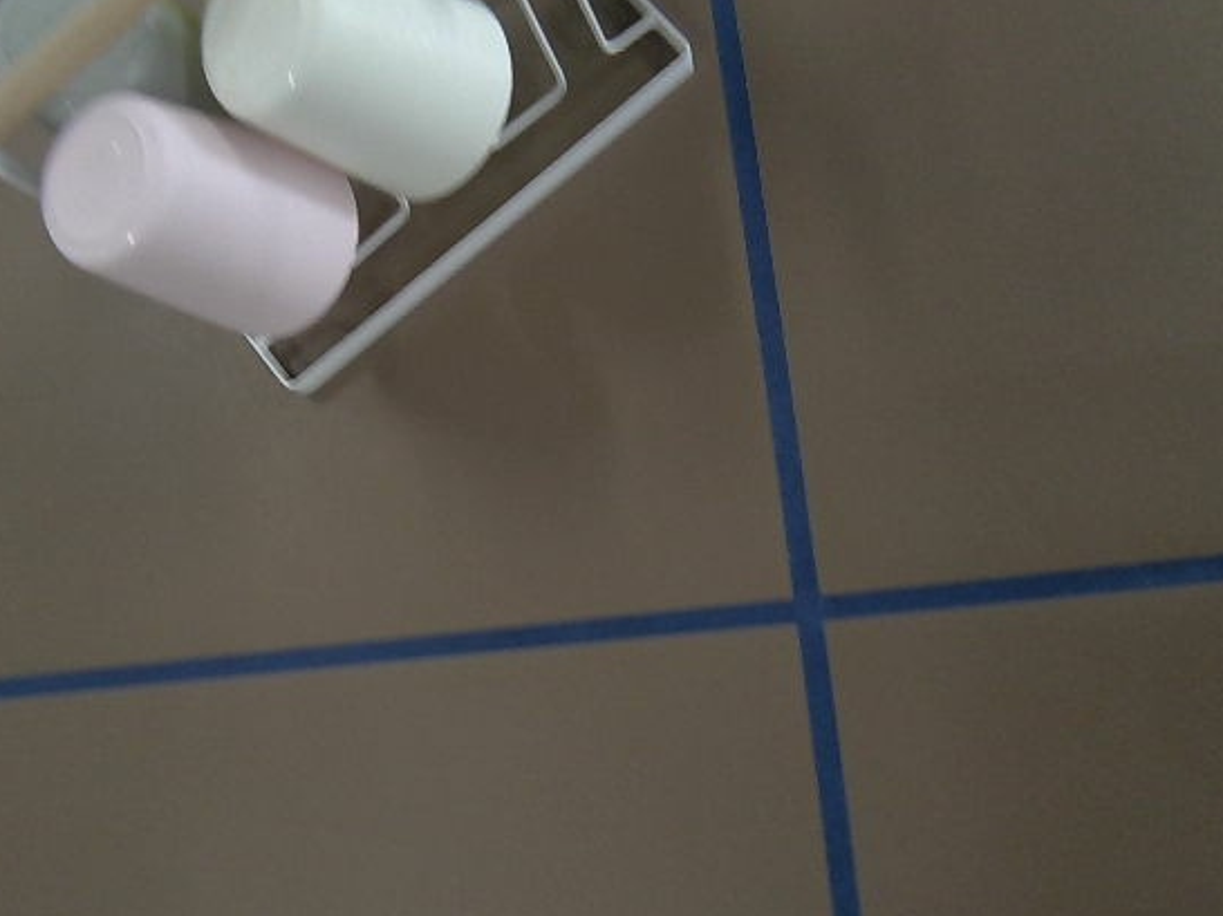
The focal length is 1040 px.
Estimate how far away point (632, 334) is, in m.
0.44
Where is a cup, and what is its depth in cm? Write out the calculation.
Position in the image: (175, 202)
Endpoints: (52, 153), (348, 274)
Size in the image = √((348 − 52)² + (274 − 153)²) = 320 px
Actual size ≈ 10.1 cm
Depth = focal length × actual size ÷ size in the image = 1040 × 10.1 ÷ 320 = 32.8 cm
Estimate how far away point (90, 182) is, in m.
0.32
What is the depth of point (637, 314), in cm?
43.7
